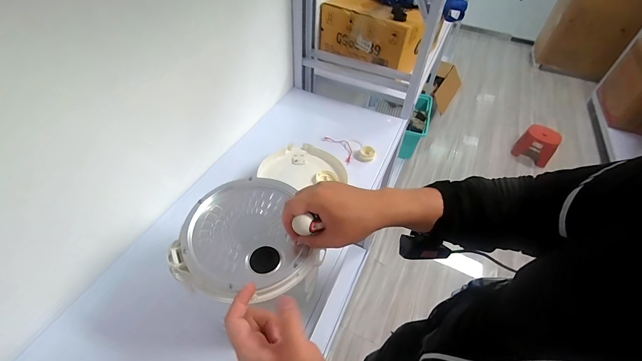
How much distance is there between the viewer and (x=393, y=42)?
1.093 metres

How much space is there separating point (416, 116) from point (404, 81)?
1.143m

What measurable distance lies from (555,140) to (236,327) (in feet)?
9.109

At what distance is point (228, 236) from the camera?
1.463 ft

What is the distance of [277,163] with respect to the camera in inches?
30.22

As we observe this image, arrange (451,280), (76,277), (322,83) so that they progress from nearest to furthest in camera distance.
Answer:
(76,277) → (322,83) → (451,280)

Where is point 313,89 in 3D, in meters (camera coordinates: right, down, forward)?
(-0.031, -0.359, 1.214)

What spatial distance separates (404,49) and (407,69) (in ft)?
0.336

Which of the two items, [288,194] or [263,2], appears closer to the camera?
[288,194]

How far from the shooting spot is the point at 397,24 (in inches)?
40.18

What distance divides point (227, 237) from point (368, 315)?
1230 millimetres

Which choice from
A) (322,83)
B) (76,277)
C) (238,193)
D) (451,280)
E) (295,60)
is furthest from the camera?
(451,280)

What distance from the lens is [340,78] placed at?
1.147 m

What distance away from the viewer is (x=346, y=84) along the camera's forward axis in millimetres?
1157

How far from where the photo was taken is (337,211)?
374 mm

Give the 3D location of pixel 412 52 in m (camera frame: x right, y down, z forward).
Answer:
(0.334, -0.467, 1.118)

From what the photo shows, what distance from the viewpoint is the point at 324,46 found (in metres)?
1.196

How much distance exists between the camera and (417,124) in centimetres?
200.4

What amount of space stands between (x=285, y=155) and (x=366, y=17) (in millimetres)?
625

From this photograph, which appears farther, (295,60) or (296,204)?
(295,60)

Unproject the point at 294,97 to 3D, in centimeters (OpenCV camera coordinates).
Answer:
(-9.3, -28.5, 105.6)

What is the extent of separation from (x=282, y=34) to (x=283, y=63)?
92mm

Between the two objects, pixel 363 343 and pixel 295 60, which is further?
pixel 363 343
